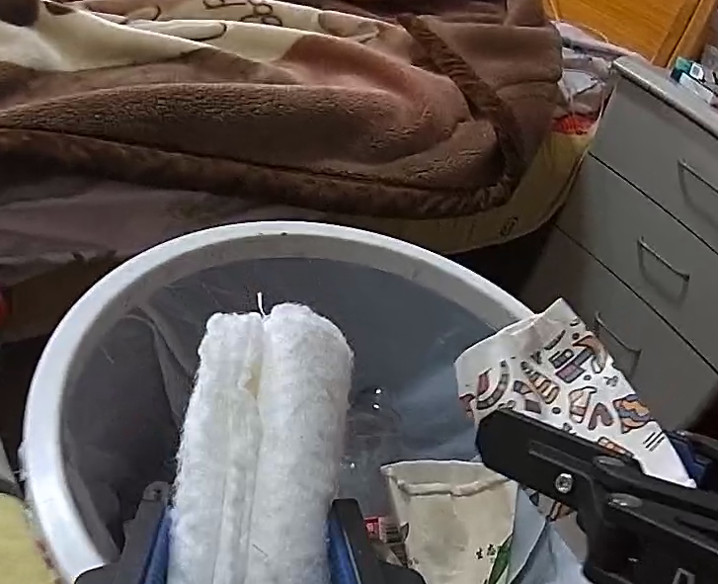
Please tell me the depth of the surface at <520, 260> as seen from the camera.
~103.7 cm
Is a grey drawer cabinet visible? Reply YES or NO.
YES
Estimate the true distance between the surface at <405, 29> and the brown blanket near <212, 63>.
~32.5 cm
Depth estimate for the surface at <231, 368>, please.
~12.1 cm
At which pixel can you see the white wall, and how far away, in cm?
not in this picture
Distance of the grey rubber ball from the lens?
not found
